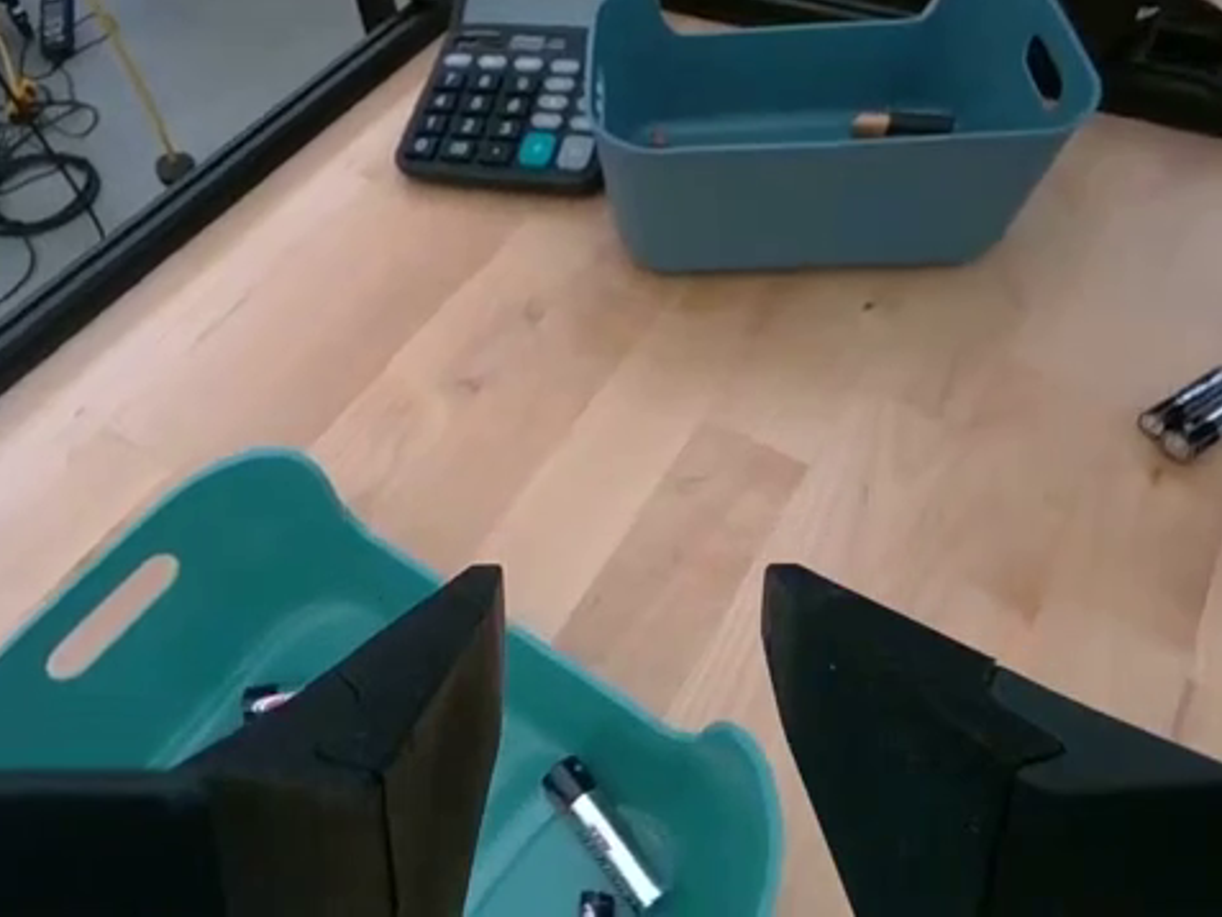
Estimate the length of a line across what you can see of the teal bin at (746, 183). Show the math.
Actual span: about 21.5 cm
Opposite edges: (598, 133), (1069, 133)
Span in pixels = 1069 - 598 = 471 px
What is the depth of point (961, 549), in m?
0.305
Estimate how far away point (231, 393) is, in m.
0.385
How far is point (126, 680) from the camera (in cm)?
26.3
